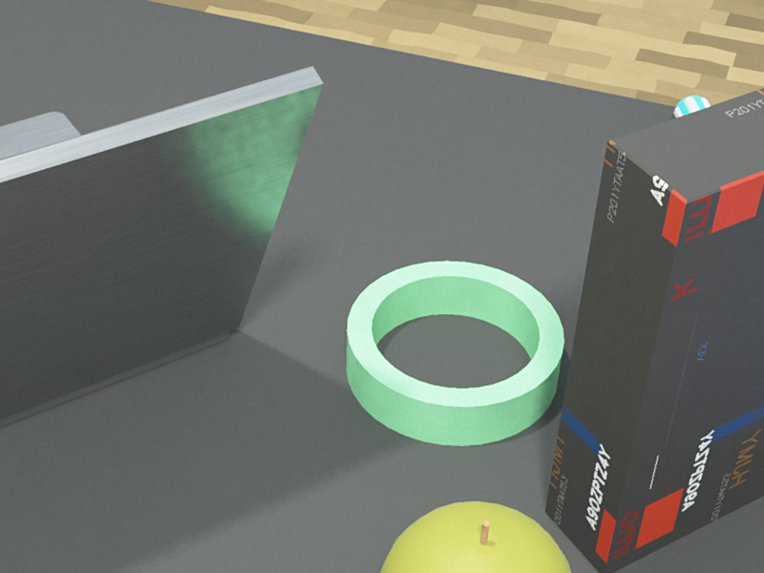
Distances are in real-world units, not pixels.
Measured point to point, the spot at (153,341) and the spot at (692,201) are 0.27 meters apart.
The depth of the spot at (153,341) is 0.60 meters.
The camera depth at the spot at (556,377) is 0.61 meters.
The spot at (755,339) sits 0.50 meters from the camera.
The picture puts the spot at (757,297) at a depth of 0.48 meters.
In this image, the depth of the spot at (186,390) is roughly 0.62 meters.
The camera sees the spot at (692,201) at a depth of 0.43 meters.
The distance from the spot at (757,297) to the spot at (569,372) is 0.08 meters.
